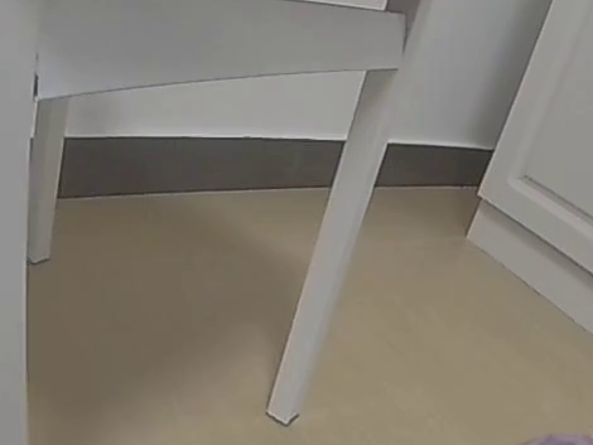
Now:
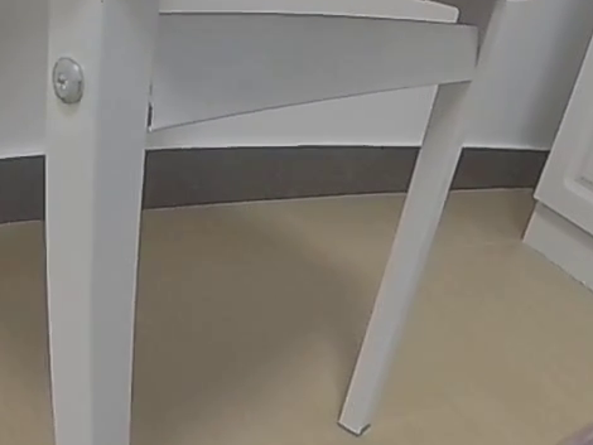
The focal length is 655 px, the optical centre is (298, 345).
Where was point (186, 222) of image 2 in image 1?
[122, 211]
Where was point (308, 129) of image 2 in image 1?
[252, 121]
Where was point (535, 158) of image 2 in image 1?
[480, 156]
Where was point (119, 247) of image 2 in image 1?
[7, 220]
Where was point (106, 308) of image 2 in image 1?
out of view
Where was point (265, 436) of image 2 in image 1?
[192, 425]
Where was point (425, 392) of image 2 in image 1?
[357, 385]
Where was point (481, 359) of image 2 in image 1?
[416, 353]
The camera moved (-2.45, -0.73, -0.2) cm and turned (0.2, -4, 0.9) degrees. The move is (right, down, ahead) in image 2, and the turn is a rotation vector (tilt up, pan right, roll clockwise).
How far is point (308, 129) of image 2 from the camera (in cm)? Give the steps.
Same point in image 1: (252, 121)
Lens distortion: too large to triangulate
Depth by eye ≈ 101.5 cm
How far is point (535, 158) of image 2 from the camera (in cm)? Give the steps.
Same point in image 1: (480, 156)
Lens distortion: too large to triangulate
Depth by eye ≈ 134.9 cm
